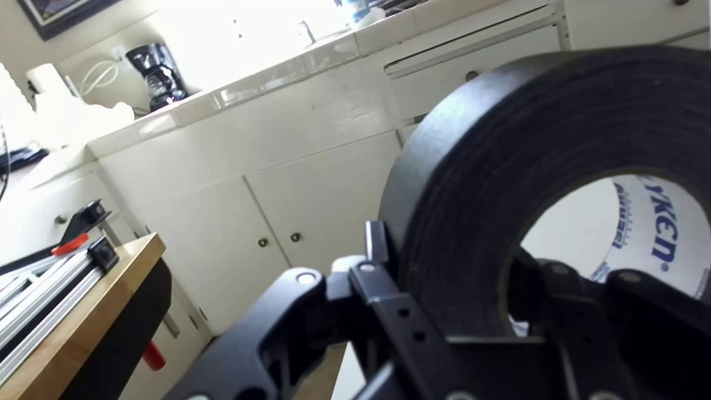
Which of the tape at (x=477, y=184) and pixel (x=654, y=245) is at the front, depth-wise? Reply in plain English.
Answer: Between the tape at (x=477, y=184) and pixel (x=654, y=245), the one closer to the camera is the tape at (x=477, y=184).
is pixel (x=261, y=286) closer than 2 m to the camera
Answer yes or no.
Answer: Yes.
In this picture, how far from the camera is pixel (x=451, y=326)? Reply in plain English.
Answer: By my estimate, pixel (x=451, y=326) is 0.131 m from the camera.
